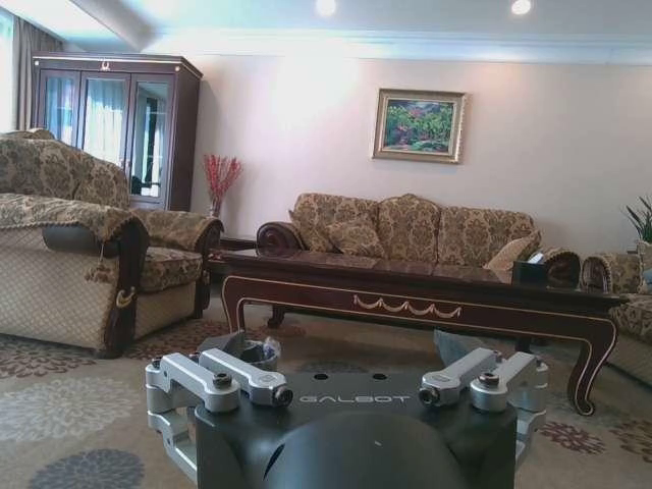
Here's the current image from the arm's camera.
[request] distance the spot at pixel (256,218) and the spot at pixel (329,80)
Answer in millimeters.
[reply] Around 1500 mm
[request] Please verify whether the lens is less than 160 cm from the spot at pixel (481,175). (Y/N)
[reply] N
